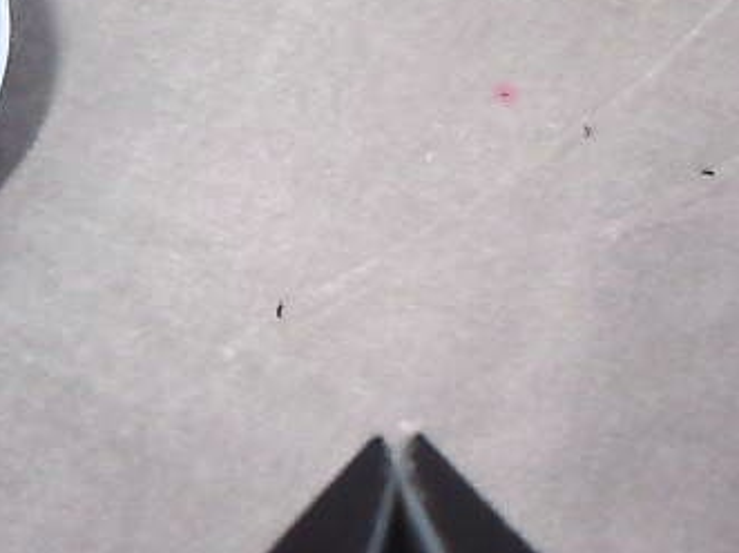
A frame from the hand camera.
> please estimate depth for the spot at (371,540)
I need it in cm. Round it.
10 centimetres or so.
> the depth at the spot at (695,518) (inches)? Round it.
It's about 15 inches away.
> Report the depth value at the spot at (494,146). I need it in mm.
Looks like 412 millimetres.
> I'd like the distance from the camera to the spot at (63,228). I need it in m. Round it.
It's roughly 0.38 metres from the lens.
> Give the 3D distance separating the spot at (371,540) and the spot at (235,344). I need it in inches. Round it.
I'd say 11 inches.
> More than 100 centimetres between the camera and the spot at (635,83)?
no
